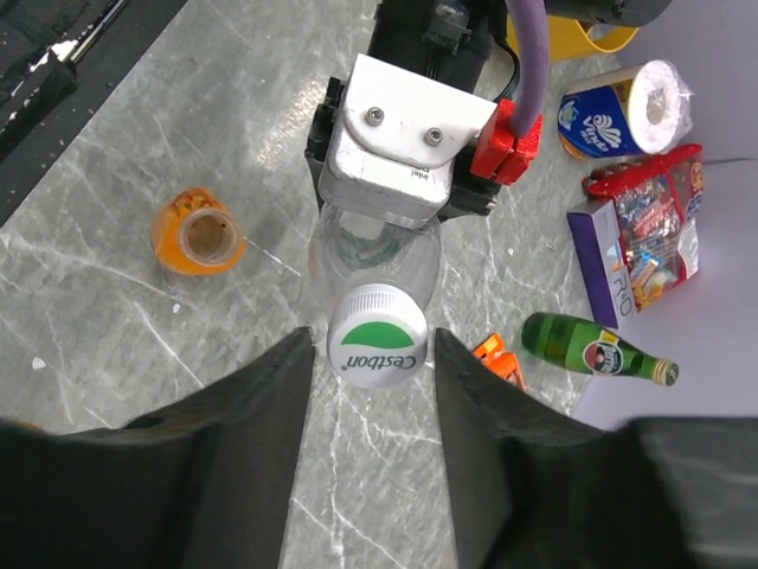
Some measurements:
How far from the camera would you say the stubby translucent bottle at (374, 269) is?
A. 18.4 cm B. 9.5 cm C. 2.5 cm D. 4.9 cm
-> A
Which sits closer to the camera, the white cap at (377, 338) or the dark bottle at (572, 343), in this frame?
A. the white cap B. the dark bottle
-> A
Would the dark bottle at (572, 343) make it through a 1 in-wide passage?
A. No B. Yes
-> A
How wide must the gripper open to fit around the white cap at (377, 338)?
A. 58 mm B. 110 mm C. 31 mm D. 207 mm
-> C
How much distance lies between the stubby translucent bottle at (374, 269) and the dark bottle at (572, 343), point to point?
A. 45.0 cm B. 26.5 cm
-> A
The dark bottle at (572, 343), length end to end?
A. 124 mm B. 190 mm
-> B
